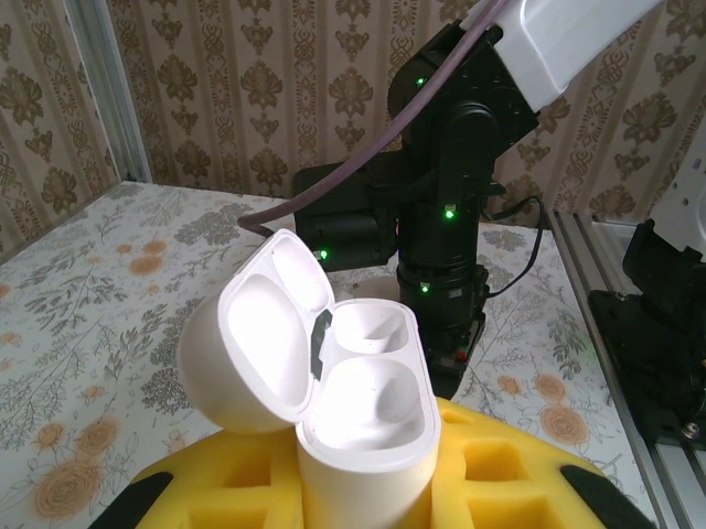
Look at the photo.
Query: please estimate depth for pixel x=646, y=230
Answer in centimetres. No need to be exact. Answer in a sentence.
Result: Along the camera's viewing axis, pixel x=646, y=230 is 38 cm out.
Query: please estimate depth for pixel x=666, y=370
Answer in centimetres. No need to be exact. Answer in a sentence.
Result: Along the camera's viewing axis, pixel x=666, y=370 is 40 cm out.
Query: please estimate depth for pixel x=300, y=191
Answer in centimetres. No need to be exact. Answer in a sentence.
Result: Along the camera's viewing axis, pixel x=300, y=191 is 27 cm out.
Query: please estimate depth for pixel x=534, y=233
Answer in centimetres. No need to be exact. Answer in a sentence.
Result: Along the camera's viewing axis, pixel x=534, y=233 is 64 cm out.
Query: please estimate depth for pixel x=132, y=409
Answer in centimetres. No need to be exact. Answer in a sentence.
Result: Along the camera's viewing axis, pixel x=132, y=409 is 37 cm out.
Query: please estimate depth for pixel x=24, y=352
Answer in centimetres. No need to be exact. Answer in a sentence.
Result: Along the camera's viewing axis, pixel x=24, y=352 is 42 cm out.
